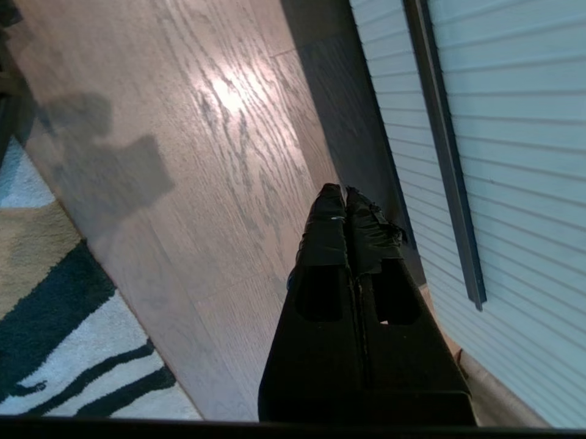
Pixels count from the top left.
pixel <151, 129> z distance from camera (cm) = 55.9
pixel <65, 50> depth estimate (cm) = 50.7
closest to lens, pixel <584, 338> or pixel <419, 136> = pixel <584, 338>
